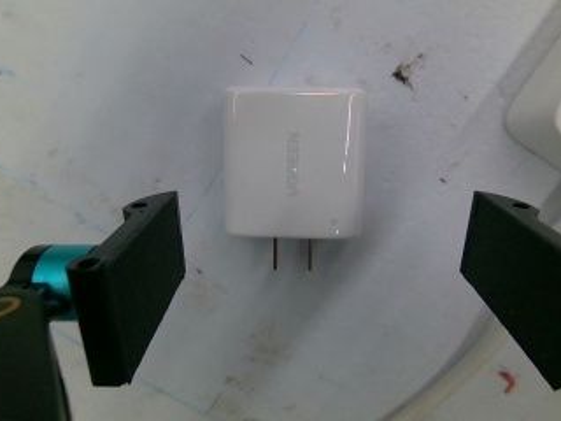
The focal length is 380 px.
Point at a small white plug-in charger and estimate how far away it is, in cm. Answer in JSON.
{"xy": [293, 127], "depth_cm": 12.2}
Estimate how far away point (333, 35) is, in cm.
14.0
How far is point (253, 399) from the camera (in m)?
0.170
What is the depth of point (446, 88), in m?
0.141
